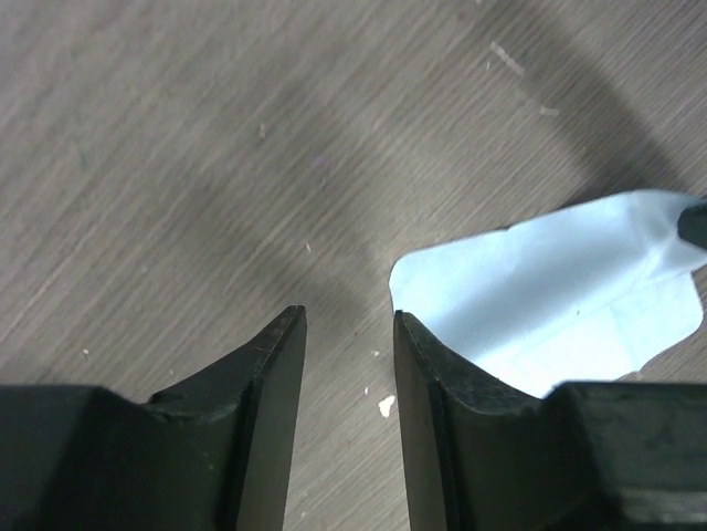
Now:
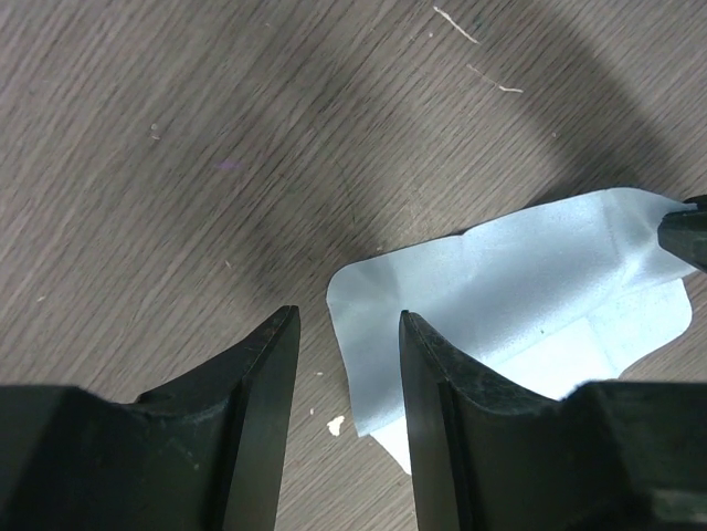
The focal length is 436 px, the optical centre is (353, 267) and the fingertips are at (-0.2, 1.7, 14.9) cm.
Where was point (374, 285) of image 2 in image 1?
[431, 272]
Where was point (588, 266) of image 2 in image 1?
[615, 257]
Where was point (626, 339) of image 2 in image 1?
[645, 331]
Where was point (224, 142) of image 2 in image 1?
[319, 141]
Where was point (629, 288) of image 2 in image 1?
[651, 278]
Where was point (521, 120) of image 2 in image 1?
[558, 135]
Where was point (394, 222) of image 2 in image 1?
[452, 216]
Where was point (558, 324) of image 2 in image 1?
[590, 307]
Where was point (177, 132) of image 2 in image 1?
[280, 131]
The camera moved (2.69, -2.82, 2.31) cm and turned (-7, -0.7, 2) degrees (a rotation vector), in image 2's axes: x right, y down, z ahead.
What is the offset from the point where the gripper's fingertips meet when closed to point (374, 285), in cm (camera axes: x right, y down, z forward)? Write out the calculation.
Same point in image 1: (431, 272)
Lens distortion: small
Without the rotation = (431, 272) rotated by (7, 0.7, -2) degrees = (436, 216)
Shift in y = 216 - 285 = -69 px
Pixels from centre = 216 - 267 = -51 px
Depth = (focal length · move down - pixels from centre · move ahead) / shift = (436 · (-2.82) - (-51) · 2.31) / (-69) = (-1229.52 - (-117.81)) / (-69) = -1111.71 / (-69) = 16.1 cm
Right of the camera = (x - centre x) · depth / focal length = (374 - 353) · 16.1 / 436 = 0.8 cm
Down from the camera = (y - centre y) · depth / focal length = (285 - 267) · 16.1 / 436 = 0.7 cm
From the fingertips = (right, down, depth) - fingertips = (0.8, 0.7, 16.1) - (-0.2, 1.7, 14.9) = (1.0, -1.0, 1.2) cm
Between the fingers? no
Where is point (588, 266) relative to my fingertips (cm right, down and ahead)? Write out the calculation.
Same point in image 1: (615, 257)
Lens distortion: small
Without the rotation = (615, 257) rotated by (7, 0.7, -2) degrees = (624, 194)
Shift in y = 194 - 266 = -72 px
Pixels from centre = 194 - 267 = -73 px
Depth = (focal length · move down - pixels from centre · move ahead) / shift = (436 · (-2.82) - (-73) · 2.31) / (-72) = (-1229.52 - (-168.63)) / (-72) = -1060.89 / (-72) = 14.7 cm
Right of the camera = (x - centre x) · depth / focal length = (588 - 353) · 14.7 / 436 = 7.9 cm
Down from the camera = (y - centre y) · depth / focal length = (266 - 267) · 14.7 / 436 = 0.0 cm
From the fingertips = (right, down, depth) - fingertips = (7.9, 0.0, 14.7) - (-0.2, 1.7, 14.9) = (8.1, -1.7, -0.2) cm
Between the fingers? no
